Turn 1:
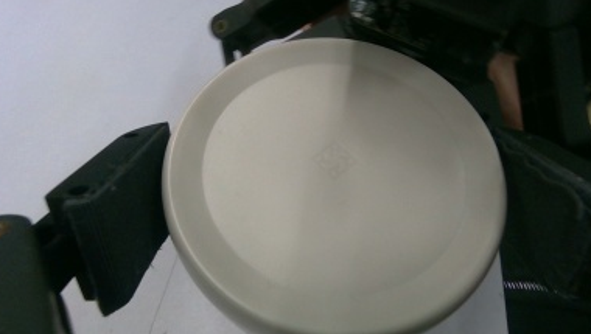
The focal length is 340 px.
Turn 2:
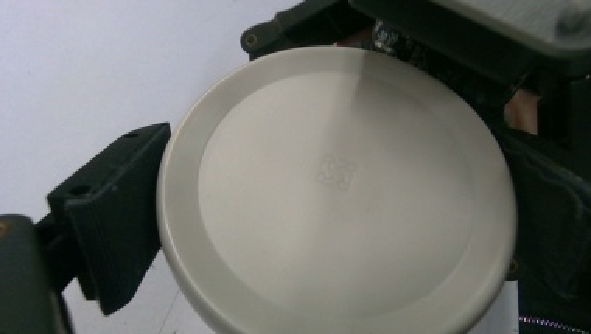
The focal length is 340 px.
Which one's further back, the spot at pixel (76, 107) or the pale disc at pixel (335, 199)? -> The spot at pixel (76, 107) is farther.
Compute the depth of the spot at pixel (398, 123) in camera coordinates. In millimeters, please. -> Maybe 80 mm.
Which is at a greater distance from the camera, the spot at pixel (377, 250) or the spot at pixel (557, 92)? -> I think the spot at pixel (557, 92).
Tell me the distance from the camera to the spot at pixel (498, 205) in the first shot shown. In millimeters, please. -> Estimated at 78 mm.
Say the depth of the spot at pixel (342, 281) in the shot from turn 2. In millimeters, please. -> Roughly 65 mm.
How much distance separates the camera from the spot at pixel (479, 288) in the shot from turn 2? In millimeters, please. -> 63 mm, roughly.
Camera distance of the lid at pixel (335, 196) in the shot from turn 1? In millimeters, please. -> Around 80 mm.
